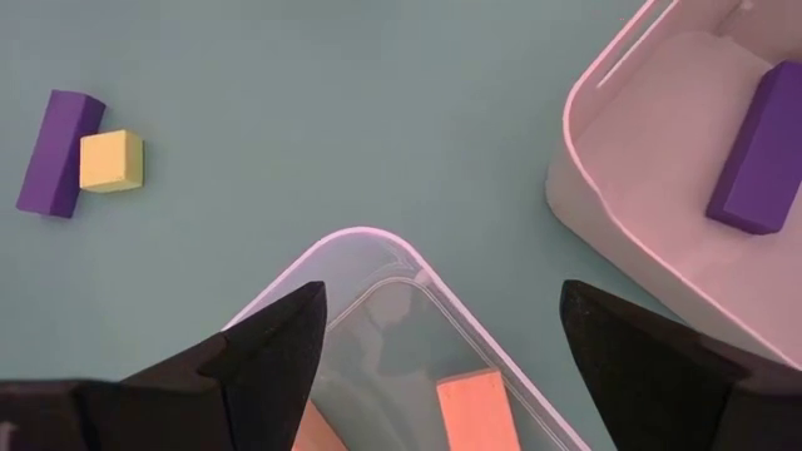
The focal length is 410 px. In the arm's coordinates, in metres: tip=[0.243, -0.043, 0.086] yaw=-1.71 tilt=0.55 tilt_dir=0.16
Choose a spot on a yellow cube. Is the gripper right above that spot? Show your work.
Yellow cube: pixel (113, 152)
Where the gripper would land: (446, 296)
Gap right in the picture ~ -0.195 m
Gap up in the picture ~ 0.083 m
Picture right, in the arm's axes = (cos(yaw), sin(yaw)) = (cos(-1.71), sin(-1.71)) = (-0.139, -0.990)
Picture up, in the arm's axes = (-sin(yaw), cos(yaw)) = (0.990, -0.139)
Move = gap right * picture right + gap up * picture up = -0.195 * (-0.139, -0.990) + 0.083 * (0.990, -0.139) = (0.109, 0.182) m
New position = tip + move = (0.243, -0.043) + (0.109, 0.182) = (0.352, 0.139) m
Distance to move = sqrt(0.109**2 + 0.182**2) = 0.212 m
Lined up (within 0.02 m)? 0.212 >= 0.02, so no
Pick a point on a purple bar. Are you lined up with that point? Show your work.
Purple bar: pixel (73, 113)
Where the gripper would land: (446, 296)
Gap right in the picture ~ -0.225 m
Gap up in the picture ~ 0.109 m
Picture right, in the arm's axes = (cos(yaw), sin(yaw)) = (cos(-1.71), sin(-1.71)) = (-0.139, -0.990)
Picture up, in the arm's axes = (-sin(yaw), cos(yaw)) = (0.990, -0.139)
Move = gap right * picture right + gap up * picture up = -0.225 * (-0.139, -0.990) + 0.109 * (0.990, -0.139) = (0.139, 0.208) m
New position = tip + move = (0.243, -0.043) + (0.139, 0.208) = (0.382, 0.165) m
Distance to move = sqrt(0.139**2 + 0.208**2) = 0.250 m
Lined up (within 0.02 m)? 0.250 >= 0.02, so no
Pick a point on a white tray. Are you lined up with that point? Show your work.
White tray: pixel (661, 95)
Where the gripper would land: (446, 296)
Gap right in the picture ~ 0.104 m
Gap up in the picture ~ 0.100 m
Picture right, in the arm's axes = (cos(yaw), sin(yaw)) = (cos(-1.71), sin(-1.71)) = (-0.139, -0.990)
Picture up, in the arm's axes = (-sin(yaw), cos(yaw)) = (0.990, -0.139)
Move = gap right * picture right + gap up * picture up = 0.104 * (-0.139, -0.990) + 0.100 * (0.990, -0.139) = (0.085, -0.117) m
New position = tip + move = (0.243, -0.043) + (0.085, -0.117) = (0.328, -0.160) m
Distance to move = sqrt(0.085**2 + (-0.117)**2) = 0.145 m
Lined up (within 0.02 m)? 0.145 >= 0.02, so no
